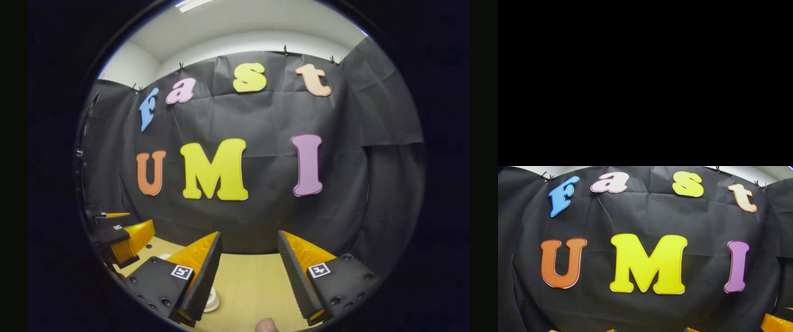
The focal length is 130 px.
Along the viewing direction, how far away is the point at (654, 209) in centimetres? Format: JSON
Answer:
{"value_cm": 58.8}
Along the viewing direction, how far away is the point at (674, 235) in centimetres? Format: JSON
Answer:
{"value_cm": 56.2}
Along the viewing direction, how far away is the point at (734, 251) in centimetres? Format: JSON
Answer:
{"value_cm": 55.0}
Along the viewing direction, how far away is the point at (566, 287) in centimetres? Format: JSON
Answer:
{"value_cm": 52.6}
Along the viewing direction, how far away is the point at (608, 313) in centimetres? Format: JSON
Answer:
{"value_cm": 49.9}
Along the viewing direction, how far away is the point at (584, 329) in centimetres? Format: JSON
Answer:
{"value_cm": 48.0}
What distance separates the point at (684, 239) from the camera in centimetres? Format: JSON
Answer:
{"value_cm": 55.9}
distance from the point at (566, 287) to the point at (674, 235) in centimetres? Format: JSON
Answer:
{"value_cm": 58.2}
